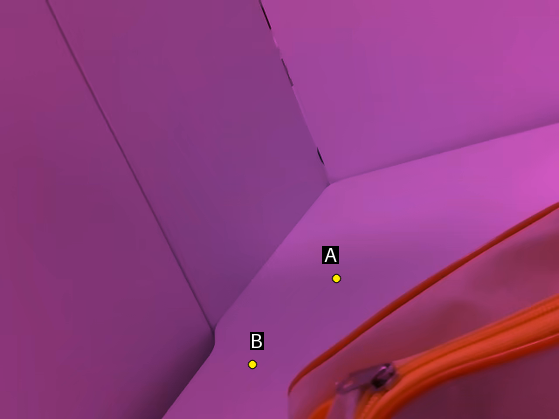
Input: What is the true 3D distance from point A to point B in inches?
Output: roughly 5.4 in
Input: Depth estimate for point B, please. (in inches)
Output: roughly 18.3 in
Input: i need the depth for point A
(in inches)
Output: roughly 21.8 in
